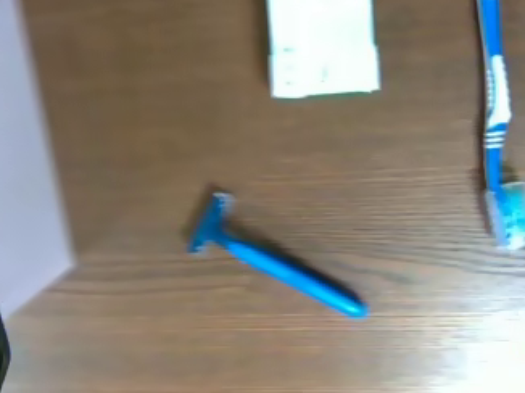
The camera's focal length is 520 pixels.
The fingertips would come level with the blue handle at pixel <277, 268> after a forward move of 7.1 inches.
To grasp the blue handle at pixel <277, 268>, the jaws have to slide right.
